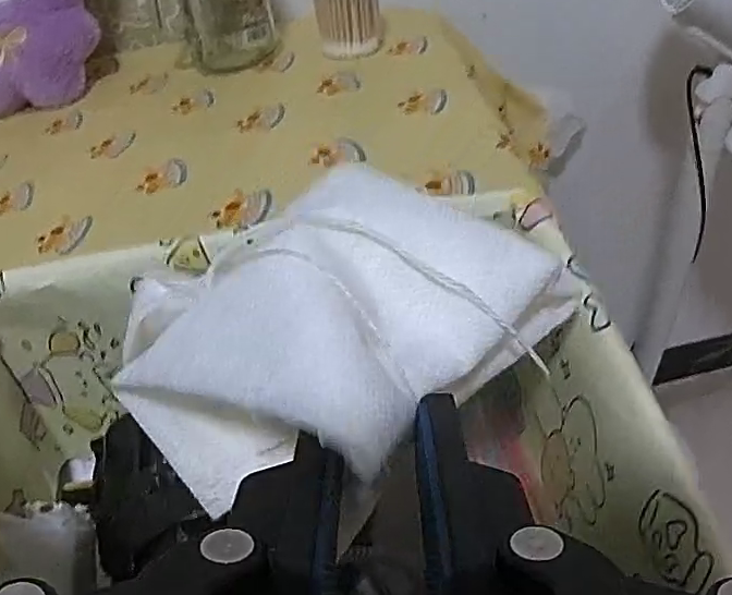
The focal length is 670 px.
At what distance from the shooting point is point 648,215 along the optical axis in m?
0.86

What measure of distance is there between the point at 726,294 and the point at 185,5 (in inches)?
36.11

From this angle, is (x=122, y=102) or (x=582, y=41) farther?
(x=582, y=41)

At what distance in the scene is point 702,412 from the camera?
1.08 meters

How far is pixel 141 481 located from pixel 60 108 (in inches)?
19.44

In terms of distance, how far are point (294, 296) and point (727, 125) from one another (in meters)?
0.64

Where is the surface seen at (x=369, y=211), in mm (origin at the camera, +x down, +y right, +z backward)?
(-17, 1, -131)

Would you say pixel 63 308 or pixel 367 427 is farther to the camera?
pixel 63 308

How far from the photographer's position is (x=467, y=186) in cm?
37.8

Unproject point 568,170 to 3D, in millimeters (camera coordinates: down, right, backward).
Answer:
(-156, 252, -801)

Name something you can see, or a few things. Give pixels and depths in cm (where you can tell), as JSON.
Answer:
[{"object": "folded white cloth", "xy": [349, 326], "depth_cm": 11.1}, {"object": "loose thread", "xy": [447, 282]}]

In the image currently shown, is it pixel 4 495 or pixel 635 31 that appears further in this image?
pixel 635 31

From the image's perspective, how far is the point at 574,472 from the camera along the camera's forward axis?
0.16 meters

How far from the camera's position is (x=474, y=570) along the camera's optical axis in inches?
3.05

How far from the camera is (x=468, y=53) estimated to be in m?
0.65

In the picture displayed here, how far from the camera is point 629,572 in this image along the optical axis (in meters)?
0.13

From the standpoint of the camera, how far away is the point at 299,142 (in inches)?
17.30

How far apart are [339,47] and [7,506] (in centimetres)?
46.9
